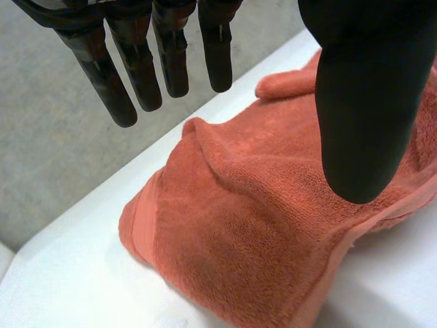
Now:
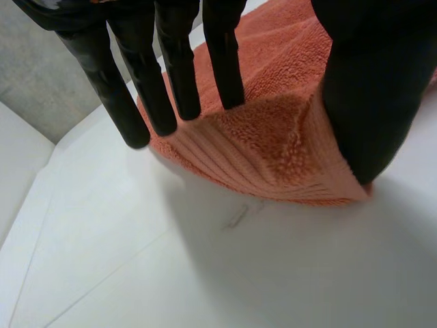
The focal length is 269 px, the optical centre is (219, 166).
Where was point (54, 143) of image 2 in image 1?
[15, 251]
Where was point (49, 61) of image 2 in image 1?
[19, 178]
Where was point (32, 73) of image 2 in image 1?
[1, 189]
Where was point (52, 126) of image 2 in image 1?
[15, 234]
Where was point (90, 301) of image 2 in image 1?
out of view
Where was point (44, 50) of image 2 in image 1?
[16, 169]
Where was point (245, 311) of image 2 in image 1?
out of view
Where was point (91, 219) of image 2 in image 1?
out of view
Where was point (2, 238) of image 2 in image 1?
out of view
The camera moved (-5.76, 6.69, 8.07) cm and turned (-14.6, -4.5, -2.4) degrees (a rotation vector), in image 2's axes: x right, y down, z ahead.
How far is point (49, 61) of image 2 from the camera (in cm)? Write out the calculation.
Same point in image 1: (19, 178)
Lens distortion: small
Without the rotation = (19, 178) rotated by (14.6, 4.5, 2.4) degrees = (47, 102)
Parallax in y = 102 − 61 = 41 px
Pixels from centre = 102 − 166 = -64 px
Depth = (focal length × move down − pixels from centre × move ahead) ÷ parallax = (269 × 6.69 − (-64) × 8.07) ÷ 41 = (1799.61 − (-516.48)) ÷ 41 = 2316.09 ÷ 41 = 56.5 cm
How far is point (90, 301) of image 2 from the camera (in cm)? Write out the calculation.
Same point in image 1: out of view, so can't triangulate
Depth ≈ 16.3 cm
